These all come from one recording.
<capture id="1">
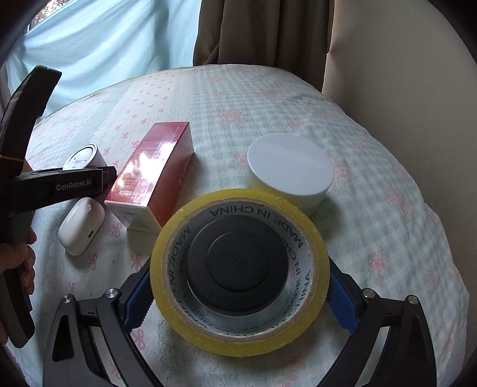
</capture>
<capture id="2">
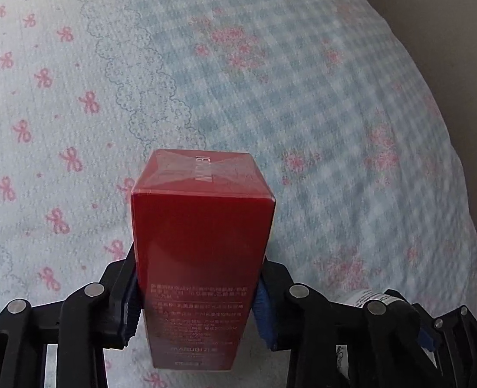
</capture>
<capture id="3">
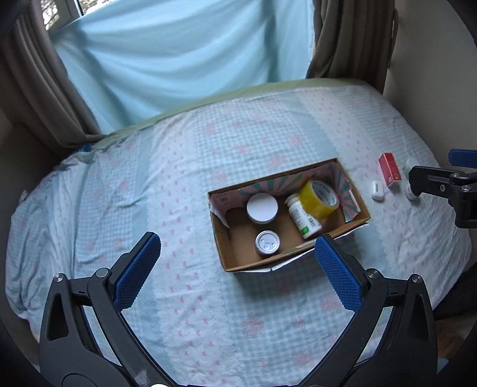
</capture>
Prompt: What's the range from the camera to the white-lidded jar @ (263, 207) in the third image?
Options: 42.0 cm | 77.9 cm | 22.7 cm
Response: 42.0 cm

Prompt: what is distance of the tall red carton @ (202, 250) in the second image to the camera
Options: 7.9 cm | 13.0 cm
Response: 7.9 cm

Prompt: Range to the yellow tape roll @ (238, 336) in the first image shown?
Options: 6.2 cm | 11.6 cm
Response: 6.2 cm

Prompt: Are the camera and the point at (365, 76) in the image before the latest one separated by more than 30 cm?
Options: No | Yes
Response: No

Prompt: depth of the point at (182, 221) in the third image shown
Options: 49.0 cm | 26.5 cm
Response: 49.0 cm

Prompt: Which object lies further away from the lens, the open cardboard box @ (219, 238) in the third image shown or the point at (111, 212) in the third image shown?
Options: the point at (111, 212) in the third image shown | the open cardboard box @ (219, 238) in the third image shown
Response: the point at (111, 212) in the third image shown

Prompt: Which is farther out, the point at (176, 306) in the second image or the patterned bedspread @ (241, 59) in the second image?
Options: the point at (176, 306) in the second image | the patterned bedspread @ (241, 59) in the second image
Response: the patterned bedspread @ (241, 59) in the second image

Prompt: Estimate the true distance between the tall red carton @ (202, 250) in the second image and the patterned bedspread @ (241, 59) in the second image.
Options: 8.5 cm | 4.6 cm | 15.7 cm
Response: 15.7 cm

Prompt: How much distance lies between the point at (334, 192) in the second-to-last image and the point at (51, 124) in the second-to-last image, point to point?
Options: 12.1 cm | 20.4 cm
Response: 20.4 cm

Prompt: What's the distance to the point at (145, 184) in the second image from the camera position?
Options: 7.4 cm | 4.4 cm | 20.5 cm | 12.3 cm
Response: 7.4 cm

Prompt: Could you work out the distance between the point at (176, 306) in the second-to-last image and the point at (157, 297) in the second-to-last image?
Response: 0.8 cm

